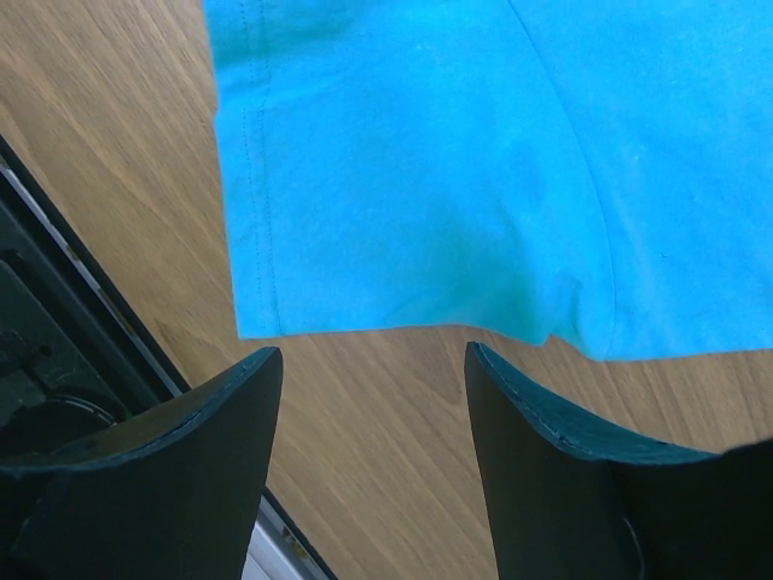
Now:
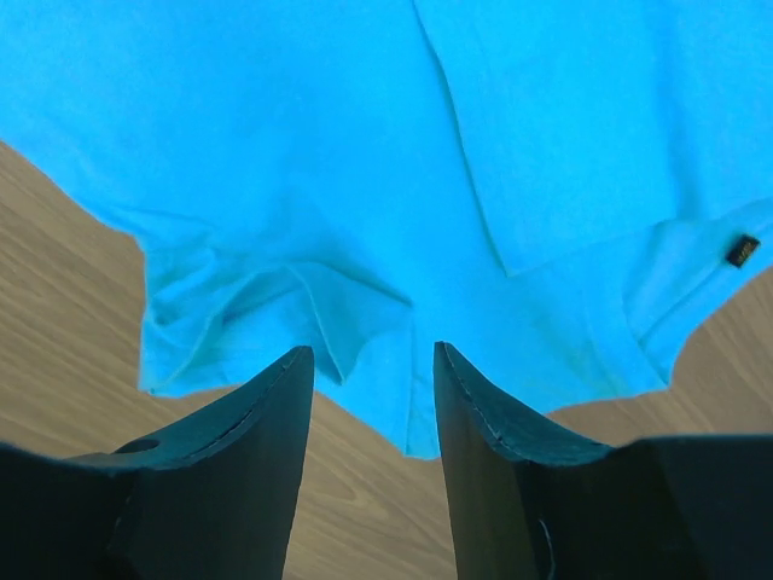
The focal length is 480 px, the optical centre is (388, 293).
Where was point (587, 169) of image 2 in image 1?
out of view
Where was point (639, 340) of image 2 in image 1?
out of view
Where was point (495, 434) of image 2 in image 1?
on the gripper
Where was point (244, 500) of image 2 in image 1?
on the gripper
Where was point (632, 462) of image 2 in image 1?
on the gripper
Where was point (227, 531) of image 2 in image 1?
on the gripper
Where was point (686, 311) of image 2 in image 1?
out of view
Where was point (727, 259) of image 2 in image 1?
out of view
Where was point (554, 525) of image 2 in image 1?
on the gripper
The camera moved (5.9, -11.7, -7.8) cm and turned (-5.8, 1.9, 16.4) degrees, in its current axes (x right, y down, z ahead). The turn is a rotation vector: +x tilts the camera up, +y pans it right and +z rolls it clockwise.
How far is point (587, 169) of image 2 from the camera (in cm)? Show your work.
Match in image 1: out of view, so can't triangulate
Depth by eye ≈ 22.0 cm
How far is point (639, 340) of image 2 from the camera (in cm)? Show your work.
Match in image 1: out of view, so can't triangulate
Depth by eye ≈ 26.8 cm
